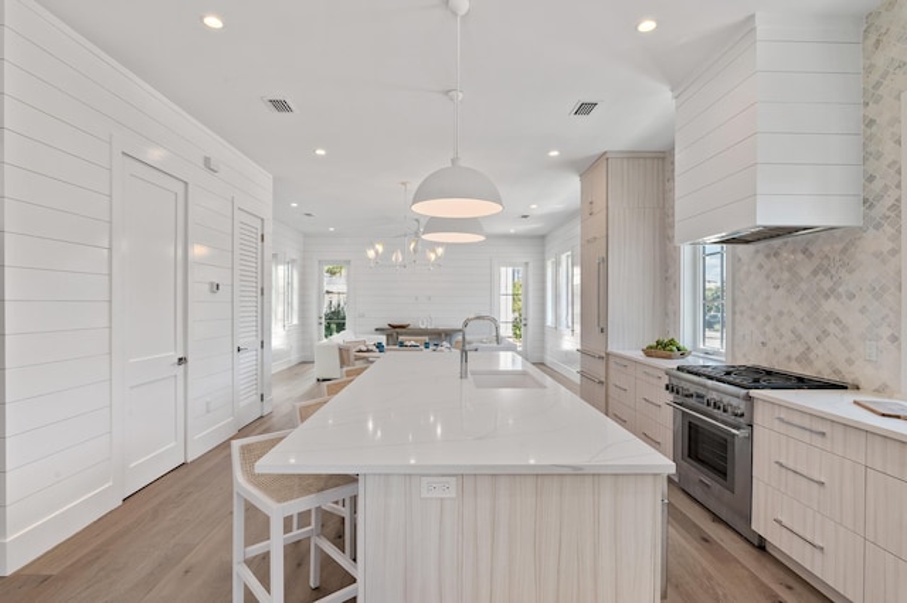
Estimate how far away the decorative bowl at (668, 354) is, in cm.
363.0
